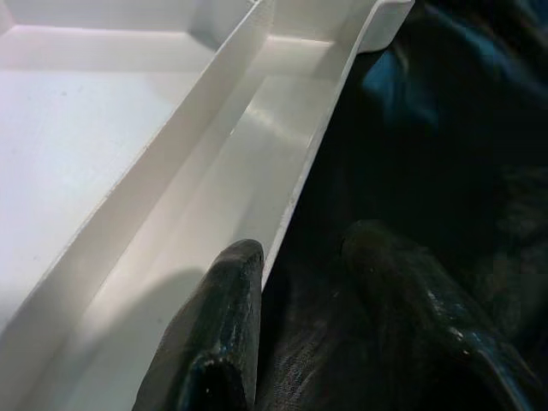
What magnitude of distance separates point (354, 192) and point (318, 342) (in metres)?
0.081

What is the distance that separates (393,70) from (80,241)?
0.734ft

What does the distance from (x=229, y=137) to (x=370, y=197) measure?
0.082 metres

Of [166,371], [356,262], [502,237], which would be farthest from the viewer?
[502,237]

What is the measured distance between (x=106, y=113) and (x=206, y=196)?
88mm

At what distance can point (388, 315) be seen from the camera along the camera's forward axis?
72 millimetres

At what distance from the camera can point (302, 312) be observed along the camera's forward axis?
146 mm

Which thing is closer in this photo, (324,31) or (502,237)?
(502,237)

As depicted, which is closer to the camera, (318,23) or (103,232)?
(103,232)

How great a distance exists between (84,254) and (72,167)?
7.4cm

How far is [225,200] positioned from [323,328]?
0.073 meters

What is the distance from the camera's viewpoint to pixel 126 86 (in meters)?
0.215

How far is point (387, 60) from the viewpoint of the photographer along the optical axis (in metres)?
0.249

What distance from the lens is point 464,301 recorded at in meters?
0.062

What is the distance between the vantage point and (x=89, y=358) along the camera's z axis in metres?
0.125

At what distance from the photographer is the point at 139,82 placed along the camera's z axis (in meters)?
0.216

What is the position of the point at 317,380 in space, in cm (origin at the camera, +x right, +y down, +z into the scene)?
(1.5, 6.8, 13.5)

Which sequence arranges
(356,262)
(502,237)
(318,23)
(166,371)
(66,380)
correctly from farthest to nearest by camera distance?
(318,23)
(502,237)
(66,380)
(356,262)
(166,371)

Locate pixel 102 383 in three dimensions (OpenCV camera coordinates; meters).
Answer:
(-0.060, 0.061, 0.118)

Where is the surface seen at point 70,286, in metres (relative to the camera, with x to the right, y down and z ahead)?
(-0.075, 0.029, 0.124)

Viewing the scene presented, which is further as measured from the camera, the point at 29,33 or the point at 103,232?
the point at 29,33

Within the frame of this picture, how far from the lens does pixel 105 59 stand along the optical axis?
0.231 meters

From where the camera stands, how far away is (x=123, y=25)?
244mm
